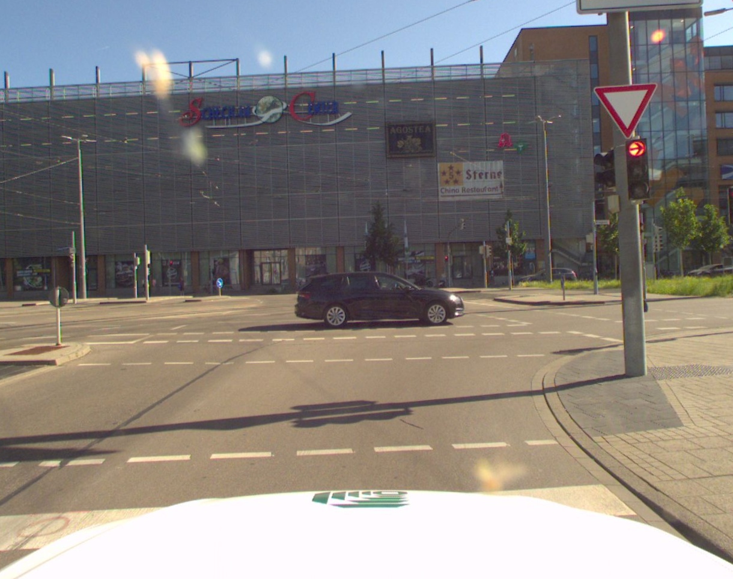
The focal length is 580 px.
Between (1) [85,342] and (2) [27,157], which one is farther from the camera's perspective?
(2) [27,157]

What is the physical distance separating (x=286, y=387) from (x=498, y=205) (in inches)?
2256

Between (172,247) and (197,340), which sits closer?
(197,340)

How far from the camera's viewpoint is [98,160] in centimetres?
6363

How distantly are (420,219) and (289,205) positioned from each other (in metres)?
14.3

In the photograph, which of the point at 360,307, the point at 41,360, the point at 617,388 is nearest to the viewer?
the point at 617,388

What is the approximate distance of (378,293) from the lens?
15.5 metres

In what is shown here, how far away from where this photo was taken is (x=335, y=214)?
62.6 metres

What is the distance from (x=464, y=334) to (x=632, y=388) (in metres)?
6.44

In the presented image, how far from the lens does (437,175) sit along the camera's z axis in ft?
204

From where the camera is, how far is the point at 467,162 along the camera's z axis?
62.0m

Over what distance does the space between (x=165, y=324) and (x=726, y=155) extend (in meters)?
70.3

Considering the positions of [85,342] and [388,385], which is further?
[85,342]

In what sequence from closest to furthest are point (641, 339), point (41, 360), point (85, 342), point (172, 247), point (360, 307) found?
point (41, 360)
point (641, 339)
point (85, 342)
point (360, 307)
point (172, 247)

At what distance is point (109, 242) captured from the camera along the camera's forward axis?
63658mm

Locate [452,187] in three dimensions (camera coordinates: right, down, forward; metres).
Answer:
(9.09, -10.81, 62.08)

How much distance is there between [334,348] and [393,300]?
4344mm

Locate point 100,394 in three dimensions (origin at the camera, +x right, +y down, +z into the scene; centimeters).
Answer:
(-338, 131, 733)

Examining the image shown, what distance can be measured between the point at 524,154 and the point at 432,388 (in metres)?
58.4

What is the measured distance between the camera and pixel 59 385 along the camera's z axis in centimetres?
790

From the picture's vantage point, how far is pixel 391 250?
5391 cm

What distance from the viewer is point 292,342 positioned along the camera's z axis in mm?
12451

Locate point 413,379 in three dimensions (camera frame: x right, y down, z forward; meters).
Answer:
(0.65, 1.25, 8.36)
